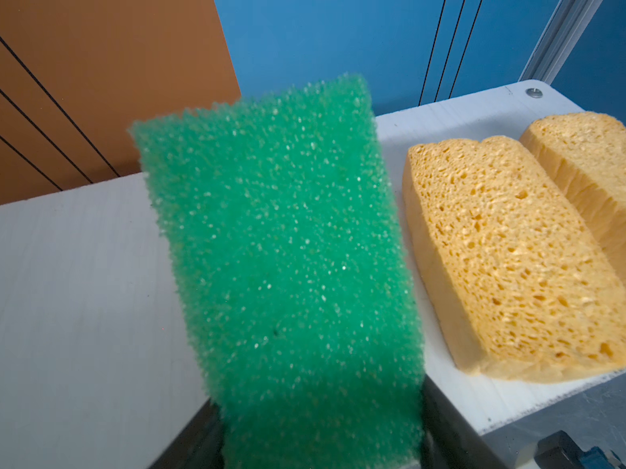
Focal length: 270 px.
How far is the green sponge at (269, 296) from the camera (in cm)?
7.9
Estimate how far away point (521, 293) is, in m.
0.104
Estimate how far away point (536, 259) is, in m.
0.111
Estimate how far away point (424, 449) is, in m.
0.082
